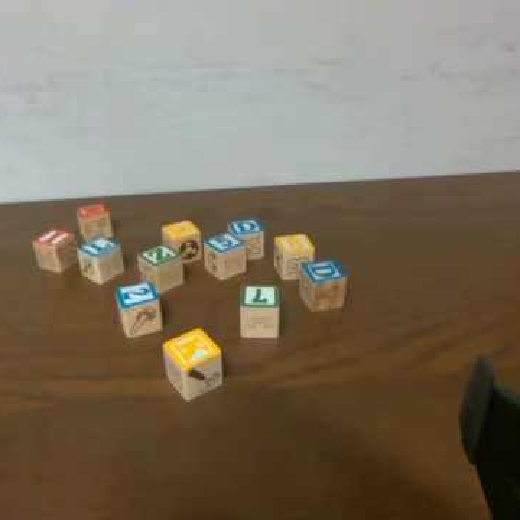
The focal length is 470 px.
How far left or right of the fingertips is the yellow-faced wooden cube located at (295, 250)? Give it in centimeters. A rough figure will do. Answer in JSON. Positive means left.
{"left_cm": -6}
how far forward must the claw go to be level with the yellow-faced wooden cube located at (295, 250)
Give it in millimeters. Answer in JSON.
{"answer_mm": 319}
